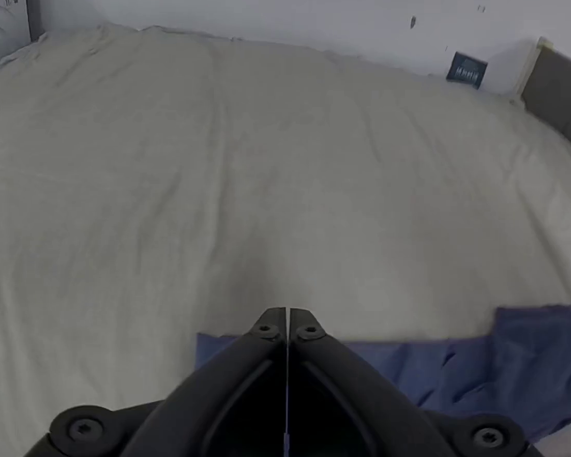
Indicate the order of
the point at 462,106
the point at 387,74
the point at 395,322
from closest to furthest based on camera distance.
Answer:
1. the point at 395,322
2. the point at 462,106
3. the point at 387,74

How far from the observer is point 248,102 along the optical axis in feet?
1.591

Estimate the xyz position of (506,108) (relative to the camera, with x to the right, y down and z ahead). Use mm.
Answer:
(817, -407, 816)

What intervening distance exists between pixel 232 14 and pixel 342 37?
41.7cm

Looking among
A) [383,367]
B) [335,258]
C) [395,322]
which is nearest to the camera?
[383,367]

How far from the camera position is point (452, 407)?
204mm

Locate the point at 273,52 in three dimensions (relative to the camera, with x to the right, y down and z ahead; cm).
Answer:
(-3.8, -50.1, 74.1)

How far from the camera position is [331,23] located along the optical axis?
34.28 inches

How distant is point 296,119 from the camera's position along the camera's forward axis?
18.49 inches

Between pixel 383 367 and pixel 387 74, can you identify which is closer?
pixel 383 367

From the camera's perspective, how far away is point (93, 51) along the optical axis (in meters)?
0.594

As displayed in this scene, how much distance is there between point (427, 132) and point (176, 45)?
2.278 feet

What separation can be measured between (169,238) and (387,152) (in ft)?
1.165

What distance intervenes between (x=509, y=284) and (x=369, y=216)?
21.1cm

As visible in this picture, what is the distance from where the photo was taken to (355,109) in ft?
1.768

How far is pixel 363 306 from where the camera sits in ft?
0.883

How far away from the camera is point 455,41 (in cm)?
86.9

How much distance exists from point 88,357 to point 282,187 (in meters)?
0.275

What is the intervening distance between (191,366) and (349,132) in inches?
16.33

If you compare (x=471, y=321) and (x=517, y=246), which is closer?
(x=471, y=321)

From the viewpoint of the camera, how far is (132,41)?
2.216 ft

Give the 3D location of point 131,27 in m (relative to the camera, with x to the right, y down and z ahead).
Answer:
(-0.623, -0.765, 0.869)

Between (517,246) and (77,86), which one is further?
(77,86)
